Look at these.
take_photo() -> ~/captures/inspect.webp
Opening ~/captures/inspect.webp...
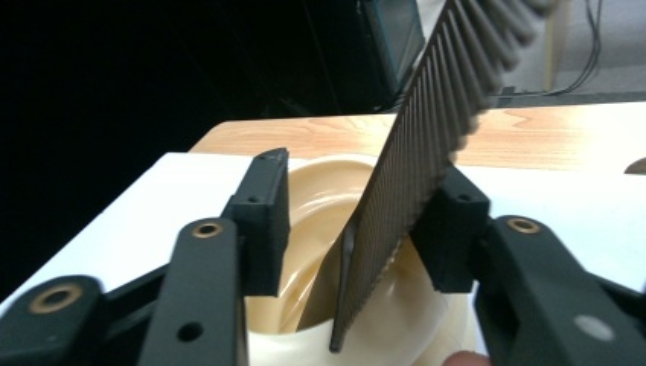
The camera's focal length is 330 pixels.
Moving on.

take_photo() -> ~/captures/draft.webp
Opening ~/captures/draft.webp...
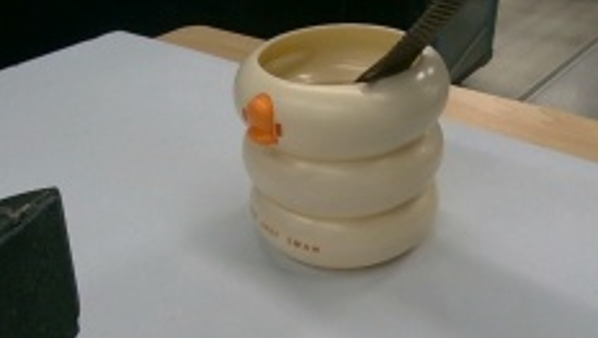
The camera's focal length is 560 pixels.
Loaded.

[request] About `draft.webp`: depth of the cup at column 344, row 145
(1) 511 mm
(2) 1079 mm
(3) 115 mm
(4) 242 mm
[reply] 4
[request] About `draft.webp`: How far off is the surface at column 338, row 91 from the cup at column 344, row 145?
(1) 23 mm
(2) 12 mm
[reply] 1
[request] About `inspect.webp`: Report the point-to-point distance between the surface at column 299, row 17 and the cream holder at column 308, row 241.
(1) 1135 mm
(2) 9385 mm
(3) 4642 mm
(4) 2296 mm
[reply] 1
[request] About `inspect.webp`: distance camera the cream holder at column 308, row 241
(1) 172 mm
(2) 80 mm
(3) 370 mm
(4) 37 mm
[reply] 1
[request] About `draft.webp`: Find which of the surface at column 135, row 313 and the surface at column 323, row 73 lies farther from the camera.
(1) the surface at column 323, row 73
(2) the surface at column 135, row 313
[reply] 1
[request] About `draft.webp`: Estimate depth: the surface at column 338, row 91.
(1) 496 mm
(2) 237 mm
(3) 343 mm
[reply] 2
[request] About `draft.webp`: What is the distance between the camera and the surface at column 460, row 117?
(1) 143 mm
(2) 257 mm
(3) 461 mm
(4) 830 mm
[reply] 3
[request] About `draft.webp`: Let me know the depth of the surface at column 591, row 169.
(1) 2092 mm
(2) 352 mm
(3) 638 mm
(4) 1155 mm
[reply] 2
